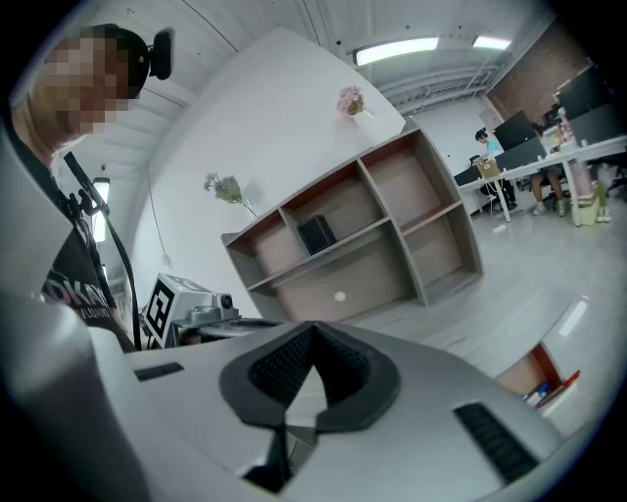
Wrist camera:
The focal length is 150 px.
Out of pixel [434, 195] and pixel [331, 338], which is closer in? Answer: Pixel [331, 338], I think.
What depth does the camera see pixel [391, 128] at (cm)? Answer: 42.6 cm.
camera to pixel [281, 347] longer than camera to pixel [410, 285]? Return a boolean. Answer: False
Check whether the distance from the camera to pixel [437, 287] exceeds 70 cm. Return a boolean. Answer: False
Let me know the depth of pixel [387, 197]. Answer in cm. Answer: 44.5 cm from the camera.
